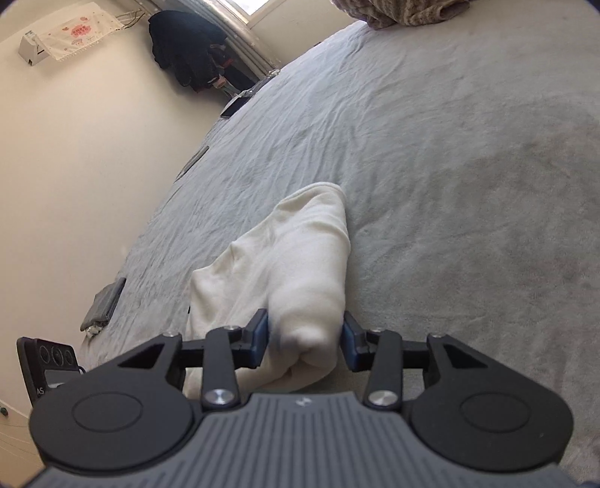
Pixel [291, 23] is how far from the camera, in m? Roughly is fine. approx. 1.85 m
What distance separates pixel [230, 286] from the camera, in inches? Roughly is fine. approx. 9 in
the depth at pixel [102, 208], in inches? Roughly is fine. approx. 56 in
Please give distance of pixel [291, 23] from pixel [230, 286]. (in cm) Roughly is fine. approx. 258 cm
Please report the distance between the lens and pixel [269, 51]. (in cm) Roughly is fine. approx. 206 cm
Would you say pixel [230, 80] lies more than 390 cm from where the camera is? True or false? false
